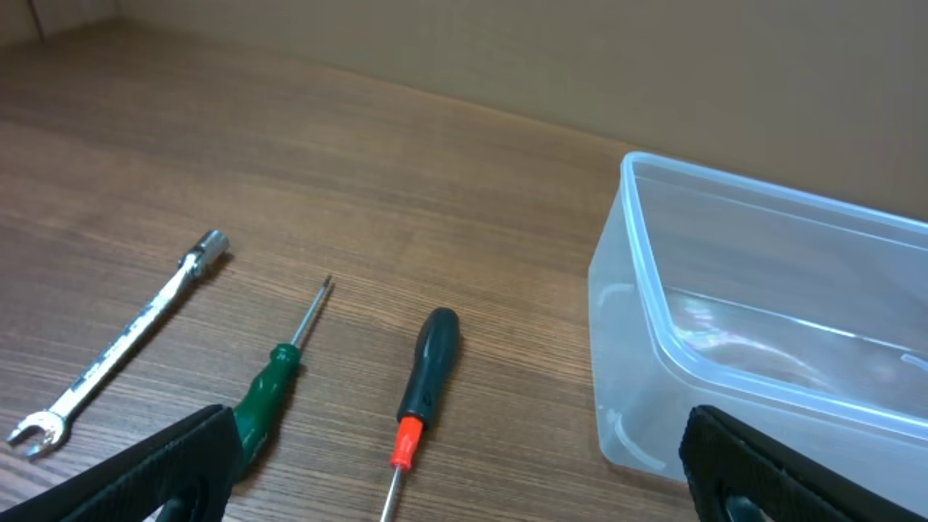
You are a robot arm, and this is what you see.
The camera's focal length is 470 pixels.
**If the image were cropped to keep only x < width / 2, would the green-handled screwdriver seen at (258, 408) be cut out?**
No

**To swap the green-handled screwdriver seen at (258, 408) and the black-handled screwdriver seen at (440, 335), which way should someone at the camera slide the black-handled screwdriver seen at (440, 335), right or left?**
Left

